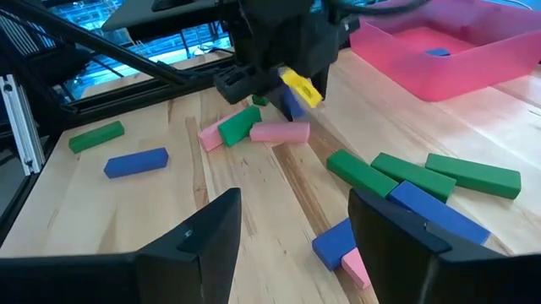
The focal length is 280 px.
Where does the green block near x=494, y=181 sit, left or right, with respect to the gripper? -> right
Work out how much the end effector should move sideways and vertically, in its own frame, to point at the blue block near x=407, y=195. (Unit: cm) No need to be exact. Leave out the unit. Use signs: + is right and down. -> [10, 7]
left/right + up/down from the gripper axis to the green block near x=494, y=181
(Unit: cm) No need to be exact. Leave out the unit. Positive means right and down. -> [18, 5]
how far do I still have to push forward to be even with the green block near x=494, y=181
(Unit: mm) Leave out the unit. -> 122
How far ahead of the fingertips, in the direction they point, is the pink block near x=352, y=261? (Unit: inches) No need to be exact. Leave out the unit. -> 3
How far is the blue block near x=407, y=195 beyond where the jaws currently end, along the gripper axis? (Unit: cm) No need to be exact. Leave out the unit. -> 12
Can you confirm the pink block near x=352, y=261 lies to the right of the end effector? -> Yep.
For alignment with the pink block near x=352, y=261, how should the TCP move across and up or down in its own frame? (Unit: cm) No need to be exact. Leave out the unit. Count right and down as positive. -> [5, 9]
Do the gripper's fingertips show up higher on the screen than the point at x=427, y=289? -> Yep.
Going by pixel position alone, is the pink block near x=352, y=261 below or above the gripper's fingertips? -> Below.
